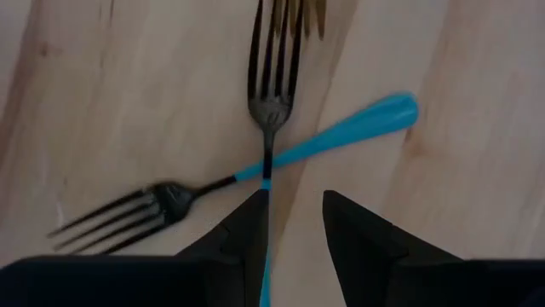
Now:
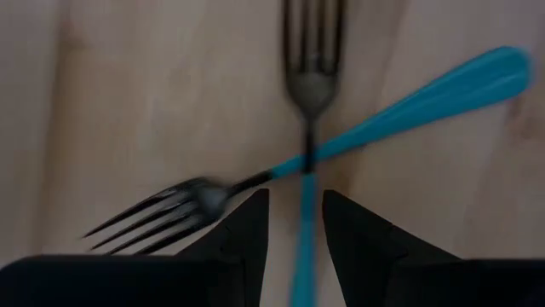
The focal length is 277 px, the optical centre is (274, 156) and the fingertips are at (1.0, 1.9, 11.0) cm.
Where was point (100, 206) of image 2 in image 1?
[62, 206]
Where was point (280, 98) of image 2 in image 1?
[243, 117]
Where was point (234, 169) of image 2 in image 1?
[198, 174]
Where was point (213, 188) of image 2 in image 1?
[181, 190]
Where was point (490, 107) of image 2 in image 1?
[393, 134]
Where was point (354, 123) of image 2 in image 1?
[301, 139]
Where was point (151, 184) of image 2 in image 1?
[119, 185]
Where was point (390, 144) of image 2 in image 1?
[326, 158]
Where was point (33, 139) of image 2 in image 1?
out of view
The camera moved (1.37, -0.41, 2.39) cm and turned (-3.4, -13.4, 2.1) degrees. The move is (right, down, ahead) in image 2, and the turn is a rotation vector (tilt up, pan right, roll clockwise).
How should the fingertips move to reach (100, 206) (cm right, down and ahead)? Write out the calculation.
In image 1: (62, 206)
Lens distortion: small
Without the rotation = (62, 206) rotated by (3.4, 13.4, -2.1) degrees = (153, 189)
Disparity in x = 153 − 100 = 53 px
Pixels from centre = 153 − 274 = -121 px
Depth = (focal length × move right − pixels from centre × move ahead) / disparity = (277 × 1.37 − (-121) × 2.39) / 53 = (379.49 − (-289.19)) / 53 = 668.68 / 53 = 12.6 cm
Right of the camera = (x − centre x) × depth / focal length = (100 − 274) × 12.6 / 277 = -7.9 cm
Down from the camera = (y − centre y) × depth / focal length = (206 − 156) × 12.6 / 277 = 2.3 cm
Offset = (right, down, depth) − fingertips = (-7.9, 2.3, 12.6) − (1.0, 1.9, 11.0) = (-8.9, 0.4, 1.6) cm
If I closed now, would that point be between the fingertips? no
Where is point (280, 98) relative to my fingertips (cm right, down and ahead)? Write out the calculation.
In image 1: (243, 117)
Lens distortion: small
Without the rotation = (243, 117) rotated by (3.4, 13.4, -2.1) degrees = (306, 100)
Disparity in x = 306 − 280 = 26 px
Pixels from centre = 306 − 274 = 32 px
Depth = (focal length × move right − pixels from centre × move ahead) / disparity = (277 × 1.37 − 32 × 2.39) / 26 = (379.49 − 76.48) / 26 = 303.01 / 26 = 11.7 cm
Right of the camera = (x − centre x) × depth / focal length = (280 − 274) × 11.7 / 277 = 0.3 cm
Down from the camera = (y − centre y) × depth / focal length = (98 − 156) × 11.7 / 277 = -2.4 cm
Offset = (right, down, depth) − fingertips = (0.3, -2.4, 11.7) − (1.0, 1.9, 11.0) = (-0.7, -4.3, 0.7) cm
If I closed now, would that point be between the fingertips? no
